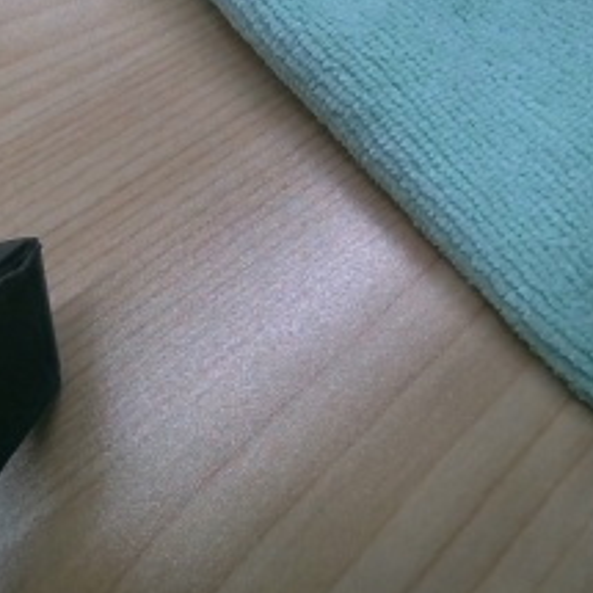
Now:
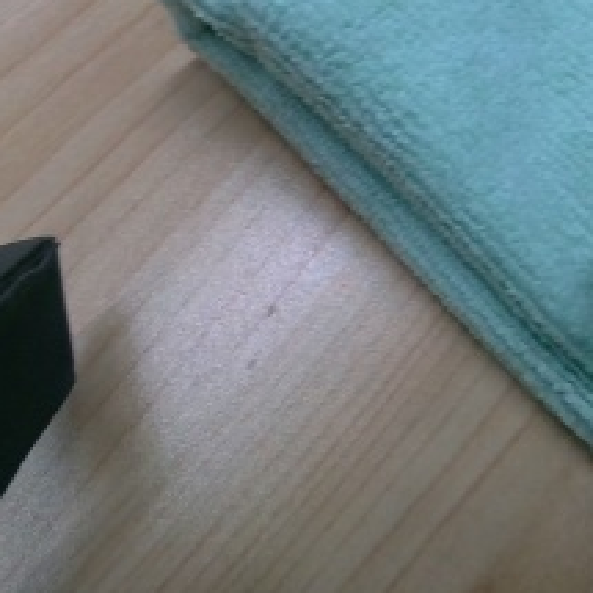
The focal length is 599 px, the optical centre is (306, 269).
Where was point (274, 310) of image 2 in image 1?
moved
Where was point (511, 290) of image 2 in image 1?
moved
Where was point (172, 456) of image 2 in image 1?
moved
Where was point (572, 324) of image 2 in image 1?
moved
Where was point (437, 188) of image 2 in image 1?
moved
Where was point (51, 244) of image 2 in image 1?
on the gripper
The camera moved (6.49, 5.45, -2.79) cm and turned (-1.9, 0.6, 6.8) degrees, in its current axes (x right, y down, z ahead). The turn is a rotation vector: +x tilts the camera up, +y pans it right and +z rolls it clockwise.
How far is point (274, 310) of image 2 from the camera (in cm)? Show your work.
Match in image 1: it moved, so can't triangulate
Depth by eye ≈ 10.6 cm
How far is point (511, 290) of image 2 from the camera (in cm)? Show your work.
Match in image 1: it moved, so can't triangulate
Depth by eye ≈ 8.8 cm
